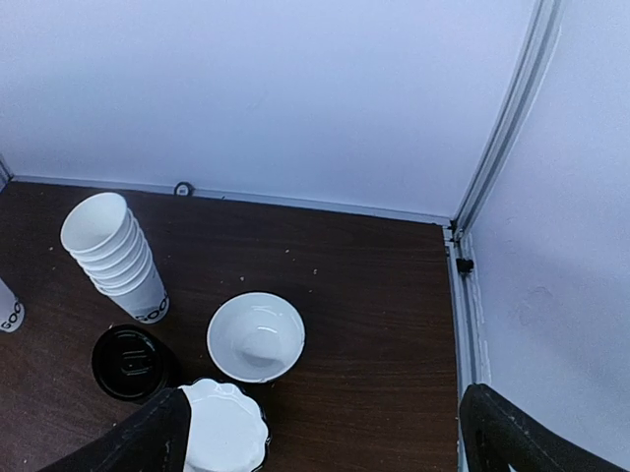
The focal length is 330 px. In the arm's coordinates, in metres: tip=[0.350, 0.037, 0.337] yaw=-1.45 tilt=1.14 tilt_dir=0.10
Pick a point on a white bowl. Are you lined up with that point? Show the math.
White bowl: at (257, 337)
Spot straight below the gripper: (314, 460)
Gap right in the picture ≈ -0.076 m
Gap up in the picture ≈ 0.157 m
Picture right, in the arm's axes = (cos(yaw), sin(yaw)) = (cos(-1.45), sin(-1.45)) = (0.121, -0.993)
Picture up, in the arm's axes = (-sin(yaw), cos(yaw)) = (0.993, 0.121)
Move = gap right × picture right + gap up × picture up = -0.076 × (0.121, -0.993) + 0.157 × (0.993, 0.121) = (0.147, 0.094) m
Target = tip + move = (0.350, 0.037) + (0.147, 0.094) = (0.497, 0.131) m
Length of the move = √(0.147² + 0.094²) = 0.174 m
Lined up (within 0.02 m)? 0.174 ≥ 0.02, so no
